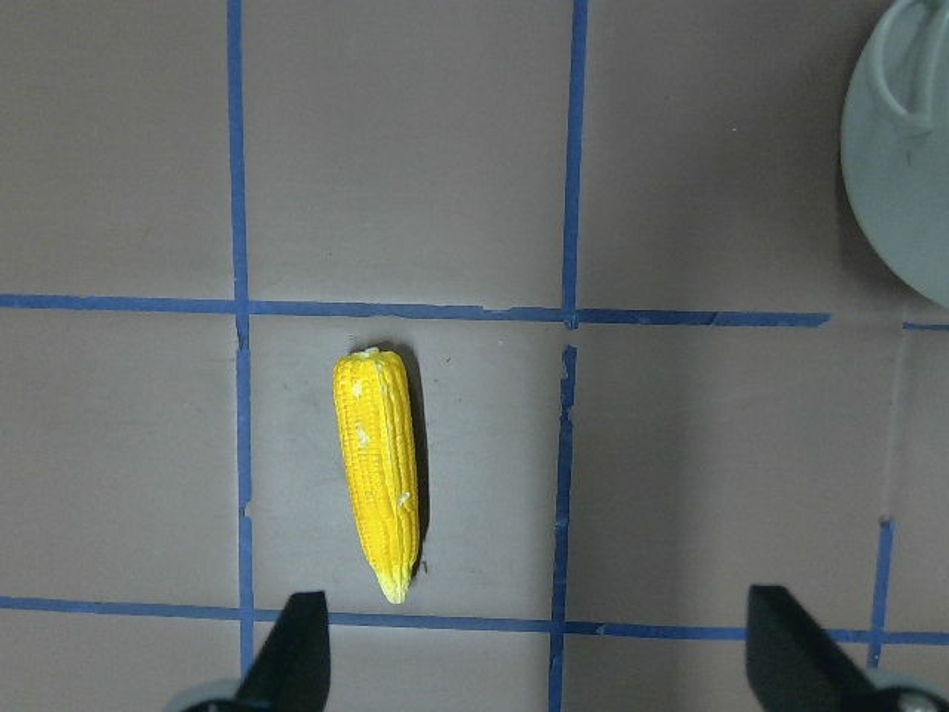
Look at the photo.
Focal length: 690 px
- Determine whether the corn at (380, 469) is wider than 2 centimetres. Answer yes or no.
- yes
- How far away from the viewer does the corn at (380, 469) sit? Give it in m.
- 0.450 metres
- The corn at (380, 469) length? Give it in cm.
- 17.9 centimetres
